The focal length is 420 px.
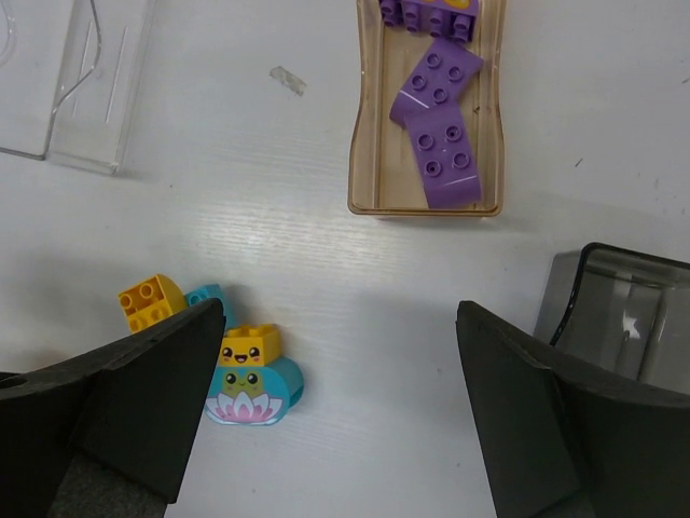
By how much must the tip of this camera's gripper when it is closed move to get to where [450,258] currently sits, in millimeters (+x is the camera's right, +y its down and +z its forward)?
(69, -17, 131)

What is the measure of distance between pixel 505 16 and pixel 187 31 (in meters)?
0.23

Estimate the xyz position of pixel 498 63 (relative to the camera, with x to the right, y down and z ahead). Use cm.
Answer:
(9.5, -12.6, 27.6)

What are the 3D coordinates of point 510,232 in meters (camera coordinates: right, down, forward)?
(0.101, -0.015, 0.273)

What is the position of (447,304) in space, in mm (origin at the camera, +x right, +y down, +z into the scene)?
(62, 32, 280)

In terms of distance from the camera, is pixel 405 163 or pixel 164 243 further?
pixel 164 243

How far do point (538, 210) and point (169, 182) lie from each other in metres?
0.26

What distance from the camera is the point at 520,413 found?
9.2 centimetres

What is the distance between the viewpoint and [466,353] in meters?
0.14

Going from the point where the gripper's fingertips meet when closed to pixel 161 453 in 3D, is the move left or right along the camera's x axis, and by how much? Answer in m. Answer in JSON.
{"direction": "left", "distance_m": 0.042}

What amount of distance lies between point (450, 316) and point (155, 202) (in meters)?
0.23

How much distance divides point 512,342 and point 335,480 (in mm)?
238

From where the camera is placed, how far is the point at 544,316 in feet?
0.85

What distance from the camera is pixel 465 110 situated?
27.9 cm

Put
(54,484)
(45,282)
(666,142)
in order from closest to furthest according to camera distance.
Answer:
(54,484) → (666,142) → (45,282)

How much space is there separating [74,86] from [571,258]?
1.273 ft

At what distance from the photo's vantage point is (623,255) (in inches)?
8.01

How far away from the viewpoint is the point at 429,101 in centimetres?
26.0

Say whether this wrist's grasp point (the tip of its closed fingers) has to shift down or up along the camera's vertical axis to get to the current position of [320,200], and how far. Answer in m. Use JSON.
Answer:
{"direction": "up", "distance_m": 0.058}

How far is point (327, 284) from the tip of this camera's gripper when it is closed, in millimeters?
147

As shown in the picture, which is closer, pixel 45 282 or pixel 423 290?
pixel 423 290

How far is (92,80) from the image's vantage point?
334mm

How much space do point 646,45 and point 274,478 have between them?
0.38m

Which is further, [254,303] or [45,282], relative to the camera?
[45,282]

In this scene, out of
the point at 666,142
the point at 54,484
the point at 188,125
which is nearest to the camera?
the point at 54,484

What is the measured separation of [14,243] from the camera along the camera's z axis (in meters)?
0.34

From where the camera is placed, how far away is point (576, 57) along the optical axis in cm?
26.7
